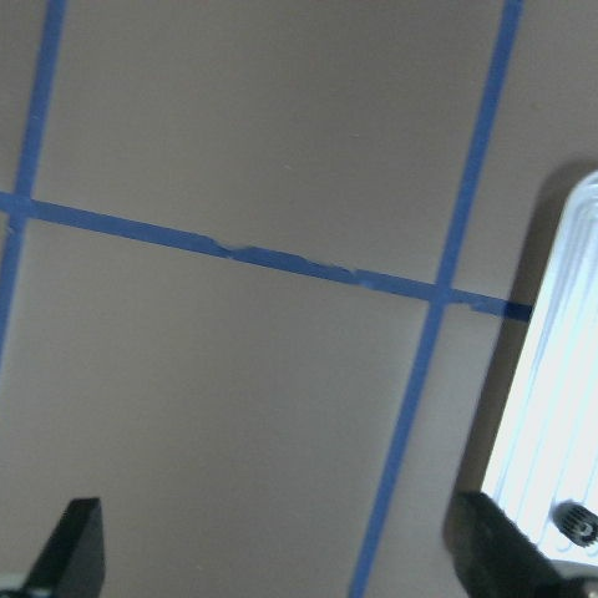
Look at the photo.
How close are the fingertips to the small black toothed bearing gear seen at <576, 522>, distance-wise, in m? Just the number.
0.286
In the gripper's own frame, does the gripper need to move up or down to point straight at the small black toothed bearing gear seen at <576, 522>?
down
